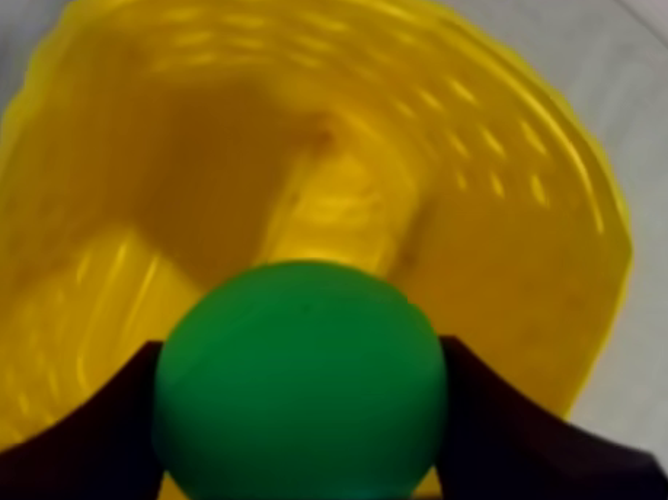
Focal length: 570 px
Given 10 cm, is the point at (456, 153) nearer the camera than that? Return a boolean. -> false
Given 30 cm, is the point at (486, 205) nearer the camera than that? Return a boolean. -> true
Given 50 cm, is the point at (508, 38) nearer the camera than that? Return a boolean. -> true
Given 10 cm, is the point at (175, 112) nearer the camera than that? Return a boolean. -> false
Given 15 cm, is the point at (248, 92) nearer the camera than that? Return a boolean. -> false
